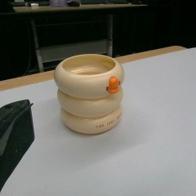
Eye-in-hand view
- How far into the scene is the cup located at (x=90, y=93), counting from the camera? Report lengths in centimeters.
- 22.9cm
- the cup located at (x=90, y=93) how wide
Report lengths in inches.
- 3.7in
